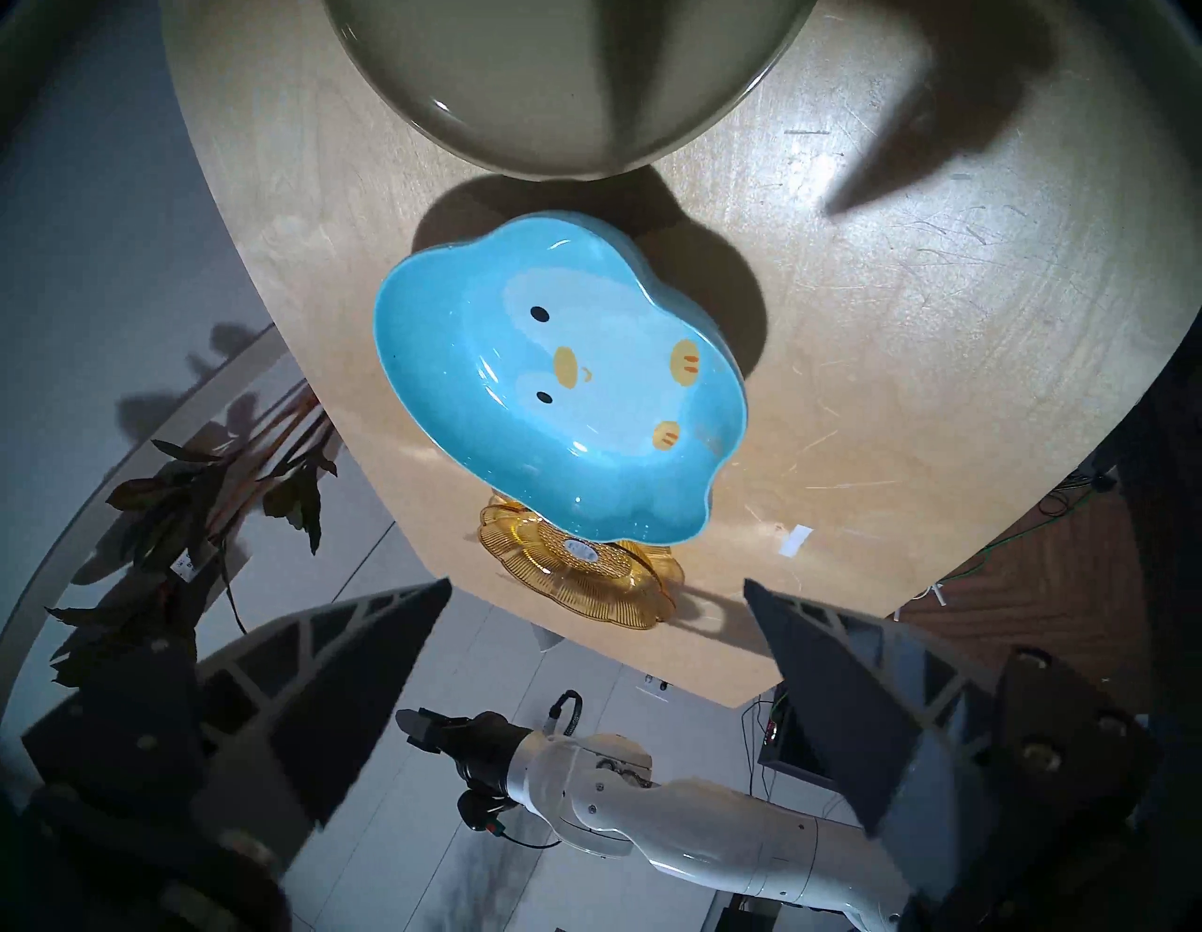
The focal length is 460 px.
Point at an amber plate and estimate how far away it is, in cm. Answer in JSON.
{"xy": [611, 584], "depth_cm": 50.4}
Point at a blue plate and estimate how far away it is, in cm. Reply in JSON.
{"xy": [536, 347], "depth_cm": 28.5}
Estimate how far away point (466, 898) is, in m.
1.721
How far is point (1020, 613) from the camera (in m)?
1.307
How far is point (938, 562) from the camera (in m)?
0.281
